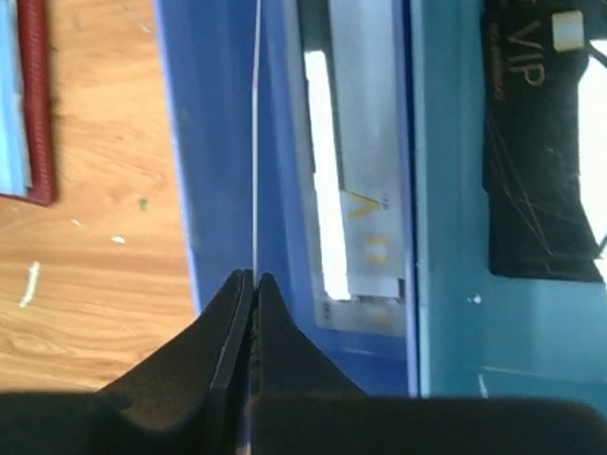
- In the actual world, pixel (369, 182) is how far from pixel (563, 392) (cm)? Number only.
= 10
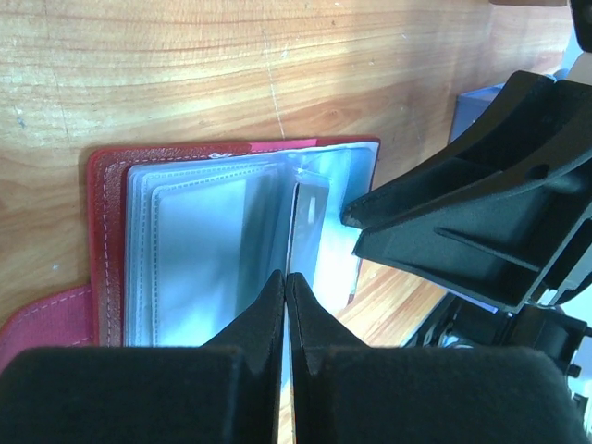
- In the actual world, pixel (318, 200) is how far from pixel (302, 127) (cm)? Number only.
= 3
